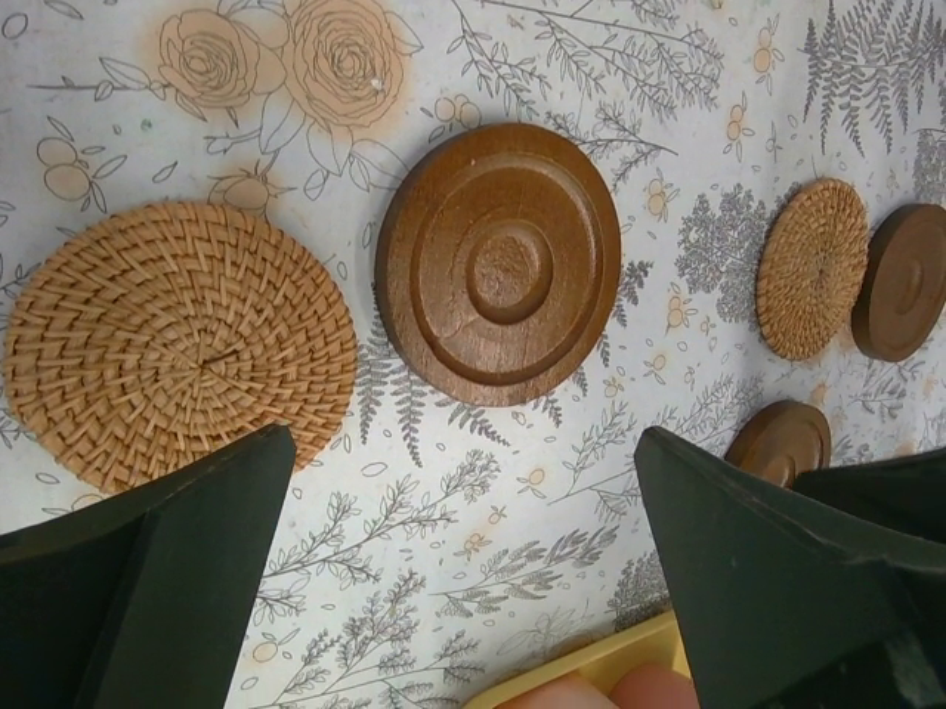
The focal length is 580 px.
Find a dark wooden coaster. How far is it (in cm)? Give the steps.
Location: (497, 266)
Edge pixels: (498, 126), (498, 405)
Size in the image = 405 - 126 = 279 px
Physical size ≈ 10.6 cm
Distance from the camera = focal length × physical size / size in the image = 580 × 10.6 / 279 = 22.0 cm
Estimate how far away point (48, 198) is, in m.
0.15
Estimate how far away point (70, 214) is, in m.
0.16
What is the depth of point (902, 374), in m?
0.44
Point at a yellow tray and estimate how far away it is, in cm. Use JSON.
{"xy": [652, 641], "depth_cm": 34.7}
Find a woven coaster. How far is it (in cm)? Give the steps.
Location: (813, 266)
Edge pixels: (785, 356), (839, 181)
Size in the image = √((839 - 785)² + (356 - 181)²) = 183 px
Physical size ≈ 10.4 cm
Distance from the camera = focal length × physical size / size in the image = 580 × 10.4 / 183 = 33.0 cm
